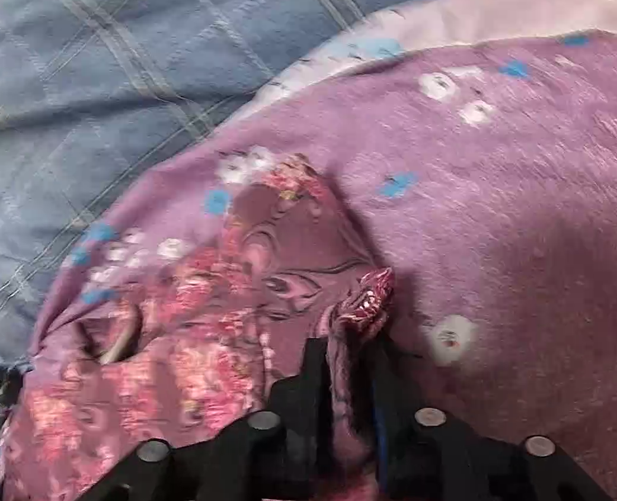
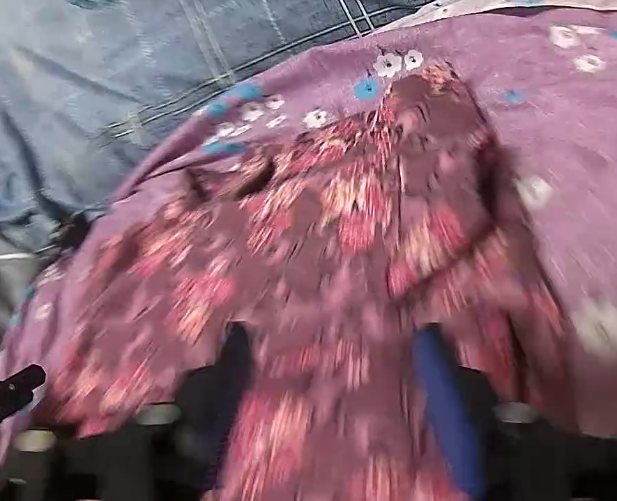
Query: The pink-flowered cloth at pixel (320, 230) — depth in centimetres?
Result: 27.1 cm
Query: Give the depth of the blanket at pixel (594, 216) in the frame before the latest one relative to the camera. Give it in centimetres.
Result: 9.9 cm
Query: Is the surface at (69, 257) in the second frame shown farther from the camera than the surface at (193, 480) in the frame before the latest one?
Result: Yes
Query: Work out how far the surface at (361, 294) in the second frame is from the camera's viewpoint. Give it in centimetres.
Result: 22.0 cm
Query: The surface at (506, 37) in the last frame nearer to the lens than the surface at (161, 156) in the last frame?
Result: Yes
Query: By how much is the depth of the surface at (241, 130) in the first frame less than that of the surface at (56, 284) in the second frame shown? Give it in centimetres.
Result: 25.7 cm
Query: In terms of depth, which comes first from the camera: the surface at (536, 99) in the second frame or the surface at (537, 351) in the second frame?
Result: The surface at (537, 351) in the second frame
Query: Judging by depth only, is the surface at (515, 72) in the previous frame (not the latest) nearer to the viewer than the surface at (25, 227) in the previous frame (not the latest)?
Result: Yes
